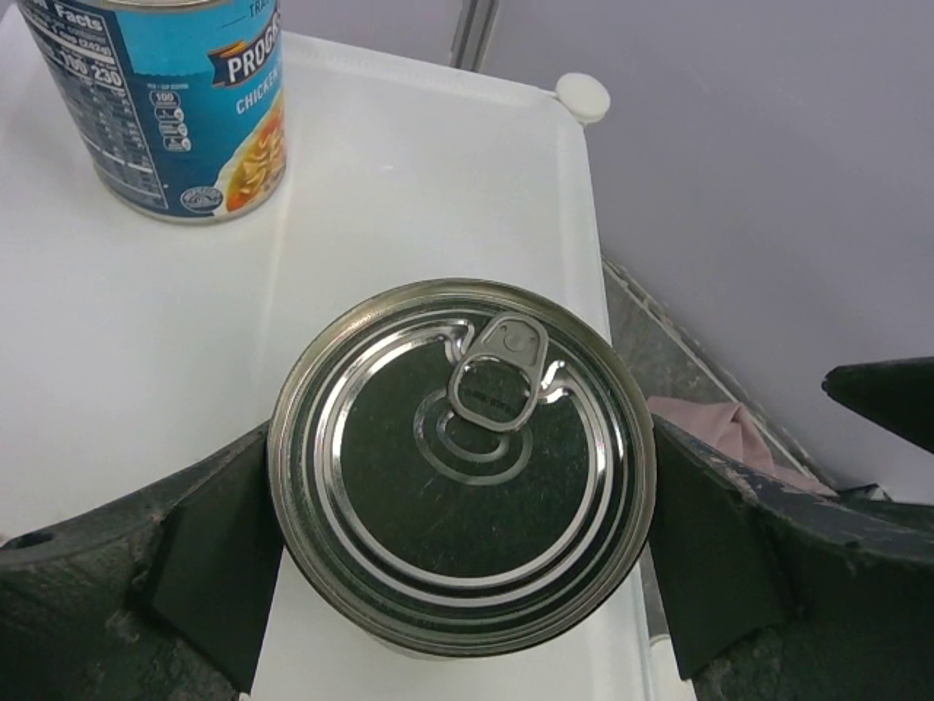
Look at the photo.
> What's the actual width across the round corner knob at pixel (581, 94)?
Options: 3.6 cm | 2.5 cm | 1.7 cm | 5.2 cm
3.6 cm
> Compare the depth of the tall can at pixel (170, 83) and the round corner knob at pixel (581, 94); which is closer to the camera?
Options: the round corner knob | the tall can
the tall can
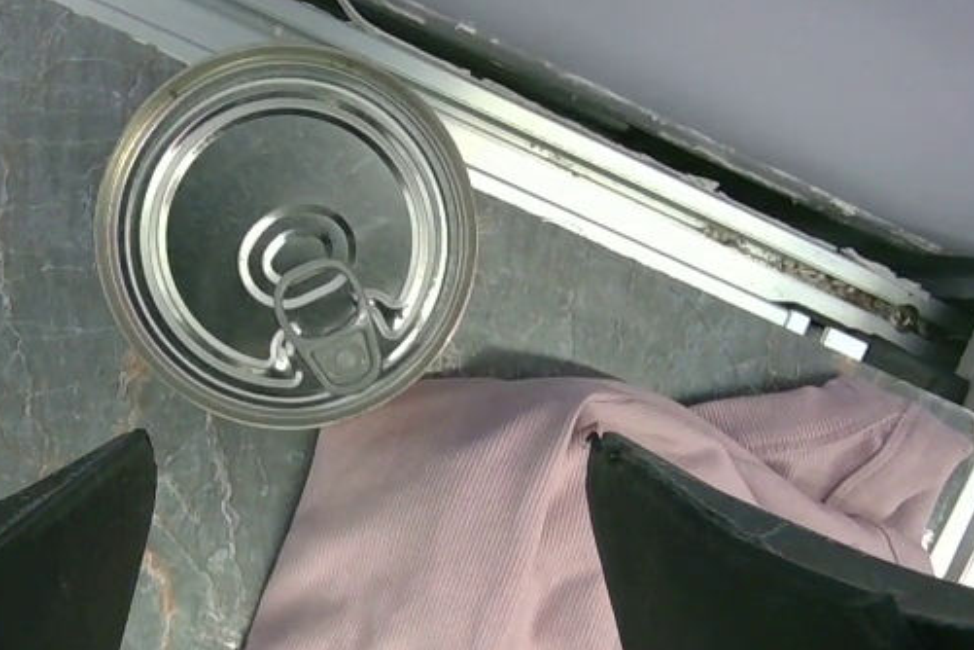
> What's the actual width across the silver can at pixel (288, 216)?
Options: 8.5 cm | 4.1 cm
8.5 cm
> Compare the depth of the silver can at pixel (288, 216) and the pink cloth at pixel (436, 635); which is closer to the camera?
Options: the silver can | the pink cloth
the silver can
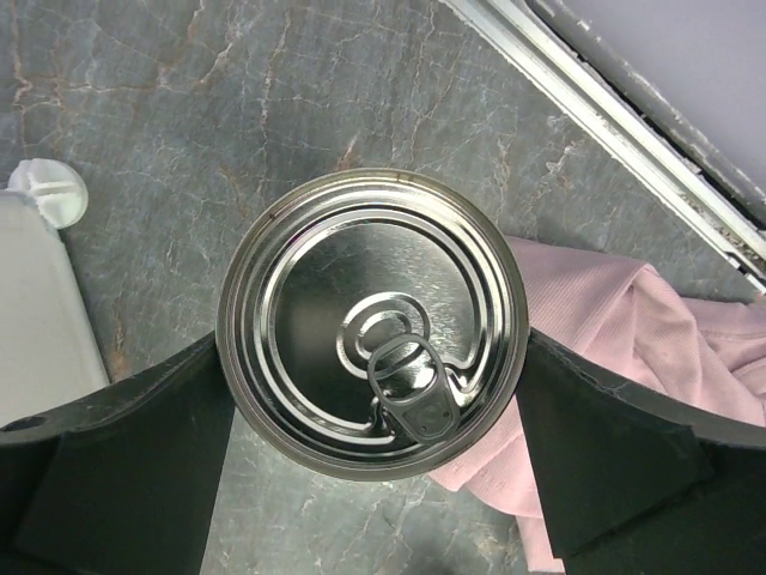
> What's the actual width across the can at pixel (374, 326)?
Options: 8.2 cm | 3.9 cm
8.2 cm
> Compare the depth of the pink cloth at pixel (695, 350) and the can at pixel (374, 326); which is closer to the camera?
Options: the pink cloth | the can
the can
